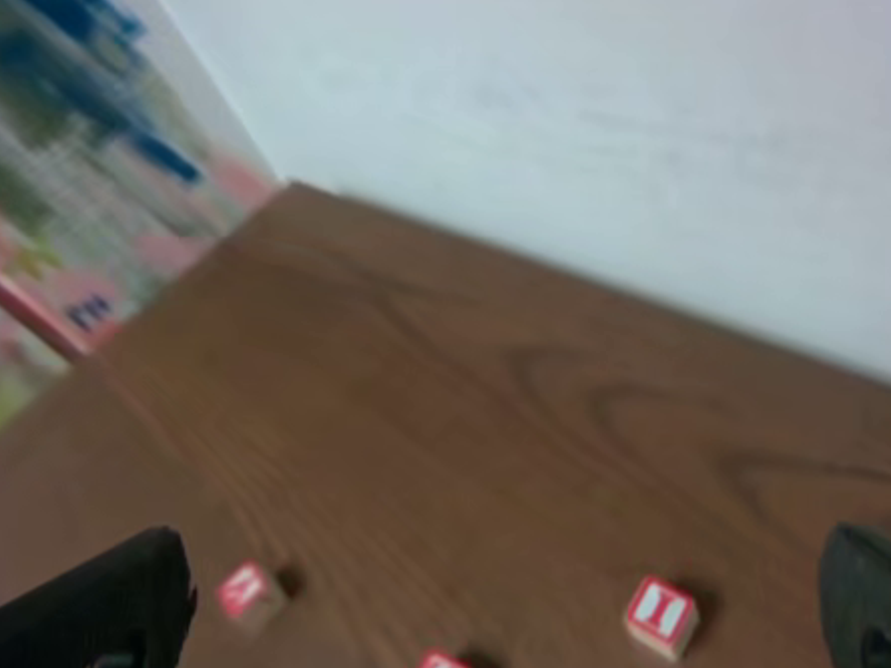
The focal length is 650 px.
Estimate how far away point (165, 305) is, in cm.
80.3
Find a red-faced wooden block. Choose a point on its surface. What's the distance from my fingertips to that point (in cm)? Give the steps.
Where the fingertips would meet: pixel (492, 577), depth ≈ 9.5 cm
Red-faced wooden block: pixel (251, 598), depth ≈ 45.3 cm
Ahead = object depth - fingertip depth = 45.3 - 9.5 = 35.8 cm
Right of the fingertips ≈ -16.9 cm
Down from the fingertips ≈ 14.7 cm
Distance = √(ahead² + right² + down²) = √(35.8² + (-16.9)² + 14.7²) = 42.2 cm
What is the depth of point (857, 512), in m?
0.386
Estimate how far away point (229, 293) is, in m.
0.774
